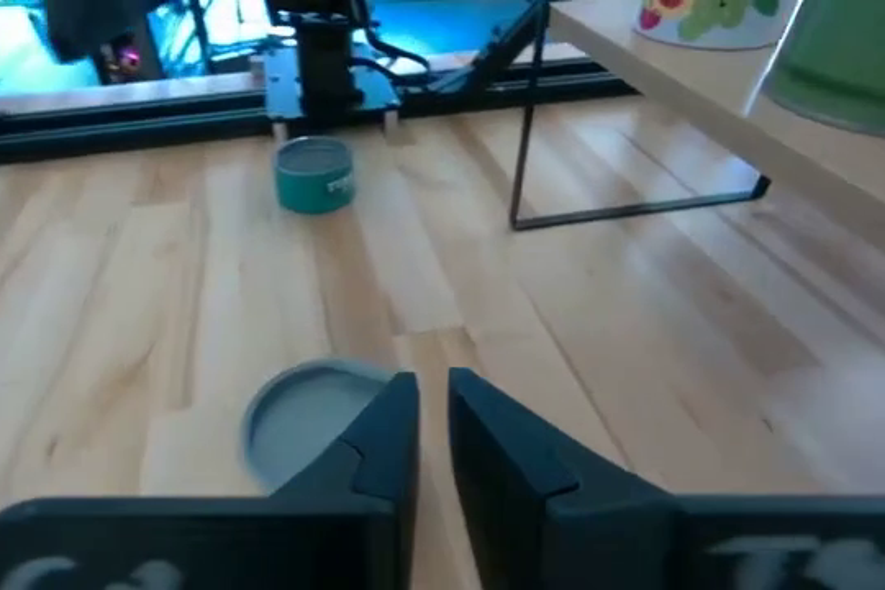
The green-labelled can at pixel 315,158 lies roughly 0.334 m from the fingertips.
